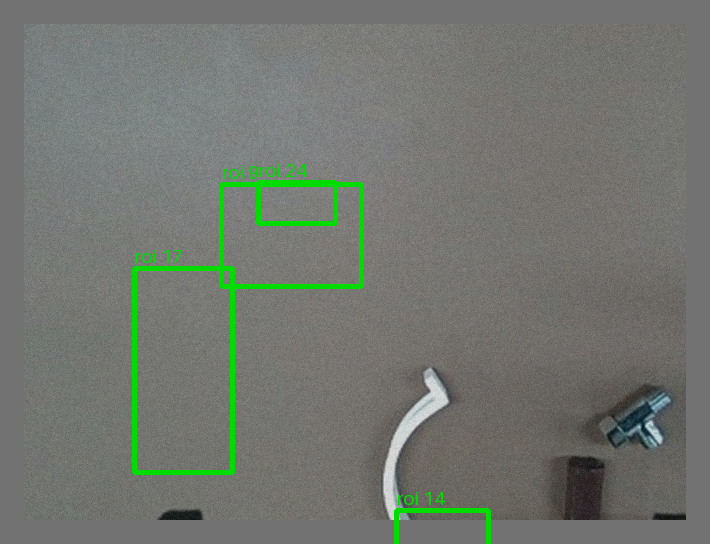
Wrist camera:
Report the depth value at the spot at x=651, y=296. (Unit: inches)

~22.5 inches

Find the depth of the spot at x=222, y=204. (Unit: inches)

~24.1 inches

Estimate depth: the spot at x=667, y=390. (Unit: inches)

~22.7 inches

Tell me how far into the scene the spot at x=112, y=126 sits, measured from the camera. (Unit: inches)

~24.3 inches

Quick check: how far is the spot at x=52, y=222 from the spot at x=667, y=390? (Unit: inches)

~19.8 inches

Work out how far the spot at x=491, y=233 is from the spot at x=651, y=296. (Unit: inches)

~5.4 inches

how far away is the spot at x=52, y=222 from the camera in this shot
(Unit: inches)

~24.9 inches

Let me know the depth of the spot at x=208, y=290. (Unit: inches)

~24.4 inches

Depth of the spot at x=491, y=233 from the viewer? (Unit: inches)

~23.0 inches

